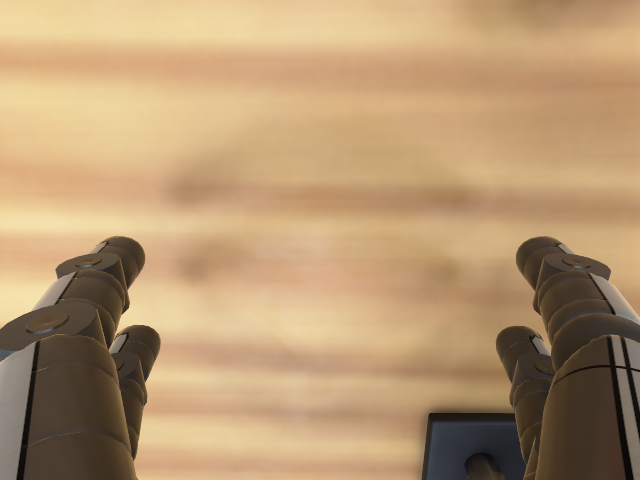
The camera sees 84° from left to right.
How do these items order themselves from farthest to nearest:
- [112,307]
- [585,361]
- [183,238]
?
1. [183,238]
2. [112,307]
3. [585,361]

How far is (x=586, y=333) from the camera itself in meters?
0.07

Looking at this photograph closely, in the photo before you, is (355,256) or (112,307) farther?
(355,256)

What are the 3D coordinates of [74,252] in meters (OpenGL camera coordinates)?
(-0.121, -0.006, -0.175)

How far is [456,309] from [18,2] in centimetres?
23.4

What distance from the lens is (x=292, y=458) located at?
0.21m

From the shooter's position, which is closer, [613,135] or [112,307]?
[112,307]

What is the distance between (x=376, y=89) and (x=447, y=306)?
110 millimetres

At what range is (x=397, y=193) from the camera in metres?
0.16

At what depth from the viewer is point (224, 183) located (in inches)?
6.41

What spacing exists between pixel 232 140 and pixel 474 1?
0.368ft

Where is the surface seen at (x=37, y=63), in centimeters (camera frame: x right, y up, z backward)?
(-11.8, 7.4, -14.8)

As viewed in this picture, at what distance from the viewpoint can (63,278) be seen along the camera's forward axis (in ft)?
0.31

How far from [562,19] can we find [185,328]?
8.62 inches

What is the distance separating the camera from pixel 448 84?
14.8 cm

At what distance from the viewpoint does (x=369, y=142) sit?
0.512 ft

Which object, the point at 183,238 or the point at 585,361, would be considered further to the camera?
the point at 183,238

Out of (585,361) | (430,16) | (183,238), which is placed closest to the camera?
(585,361)

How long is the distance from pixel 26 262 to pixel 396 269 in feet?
0.60

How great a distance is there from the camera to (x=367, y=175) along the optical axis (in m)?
0.16

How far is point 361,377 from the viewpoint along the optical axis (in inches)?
7.66

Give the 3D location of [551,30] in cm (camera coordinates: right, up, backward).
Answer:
(9.2, 8.4, -14.2)

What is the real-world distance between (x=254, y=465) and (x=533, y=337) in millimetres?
178
